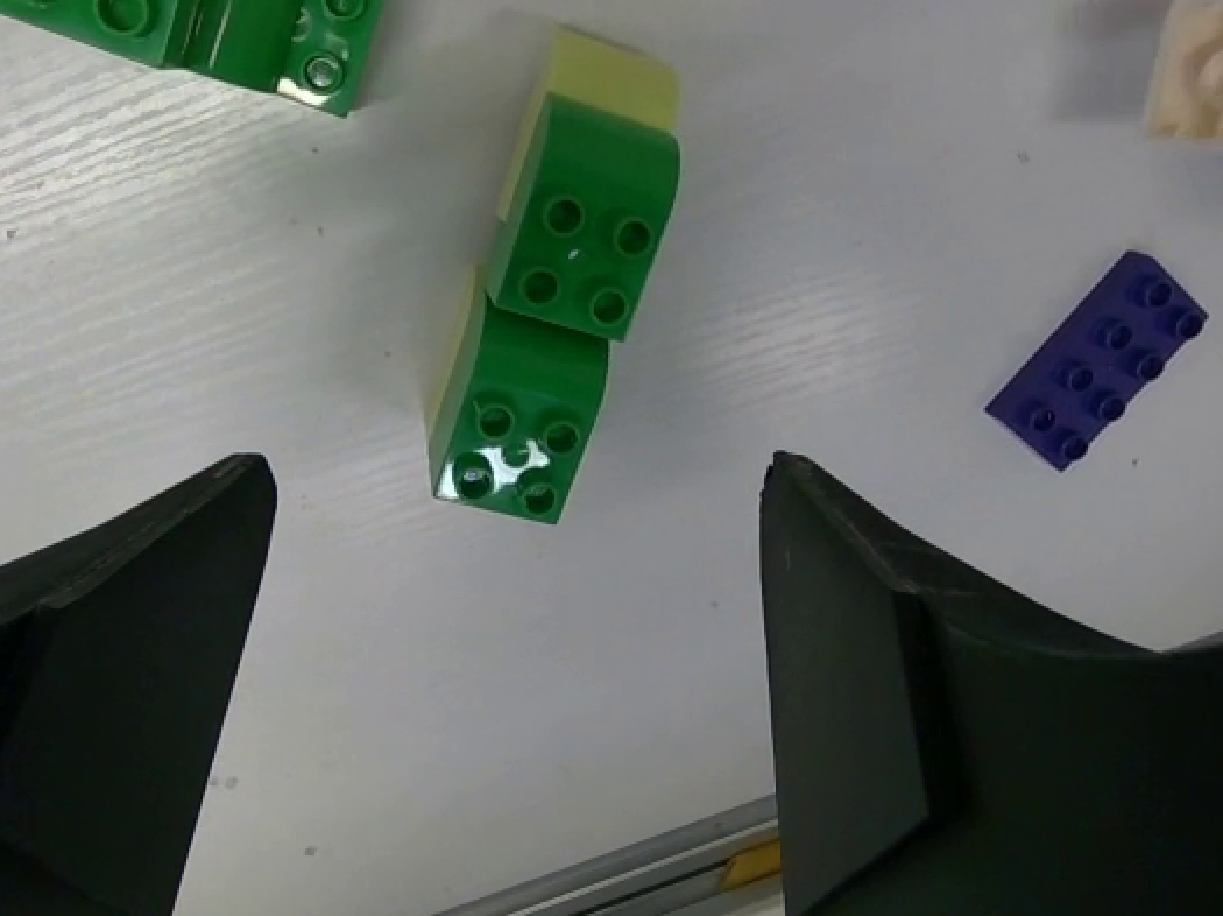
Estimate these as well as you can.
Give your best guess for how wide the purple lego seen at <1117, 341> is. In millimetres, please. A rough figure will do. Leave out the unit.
31
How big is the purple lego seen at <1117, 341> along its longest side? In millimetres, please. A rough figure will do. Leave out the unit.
61
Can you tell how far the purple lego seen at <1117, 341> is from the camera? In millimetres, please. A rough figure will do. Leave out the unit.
272
